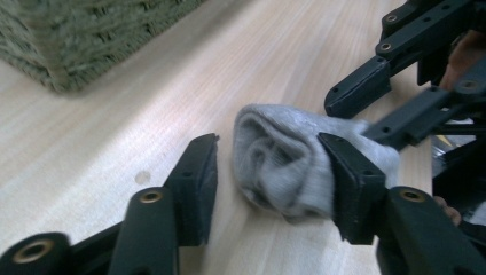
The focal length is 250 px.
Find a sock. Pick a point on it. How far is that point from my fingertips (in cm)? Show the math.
Where the fingertips would meet: at (264, 154), depth ≈ 11.4 cm
Sock: at (287, 166), depth ≈ 8.5 cm
Forward = object depth - fingertip depth = 8.5 - 11.4 = -2.9 cm
Right of the fingertips ≈ 0.5 cm
Down from the fingertips ≈ 0.3 cm
Distance = sqrt(forward^2 + right^2 + down^2) = sqrt((-2.9)^2 + 0.5^2 + 0.3^2) = 3.0 cm
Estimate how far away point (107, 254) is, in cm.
6.3
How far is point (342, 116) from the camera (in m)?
0.14
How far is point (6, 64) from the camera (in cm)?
11.4
